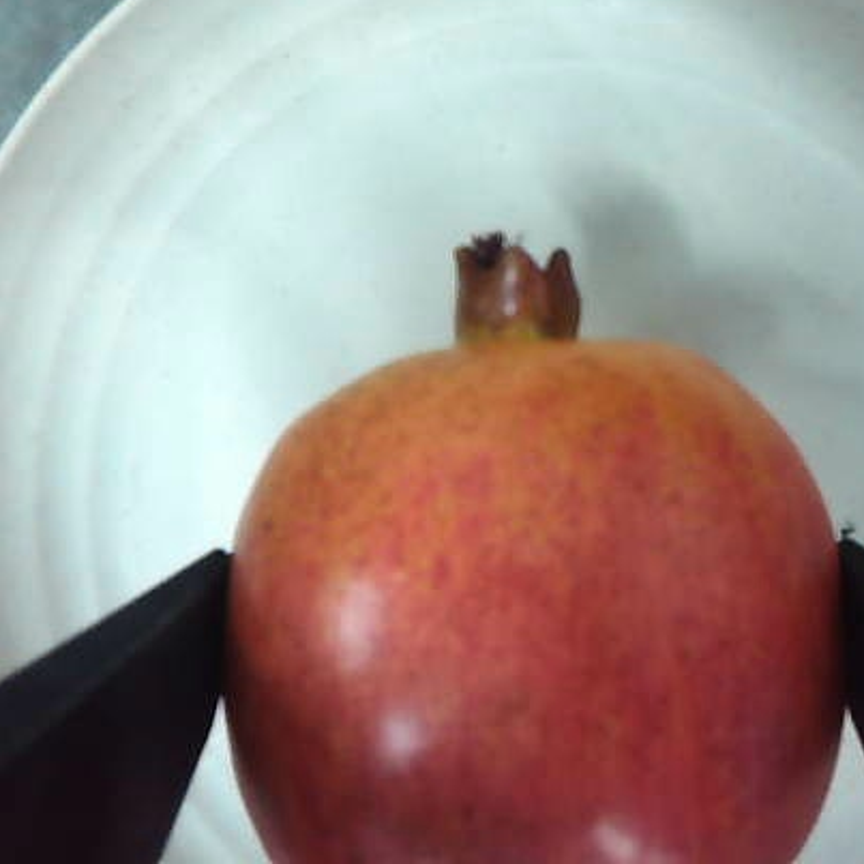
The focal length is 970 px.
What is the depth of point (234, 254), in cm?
17.1
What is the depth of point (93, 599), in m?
0.173
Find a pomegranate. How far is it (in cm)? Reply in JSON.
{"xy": [534, 607], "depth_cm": 8.9}
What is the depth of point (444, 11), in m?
0.154
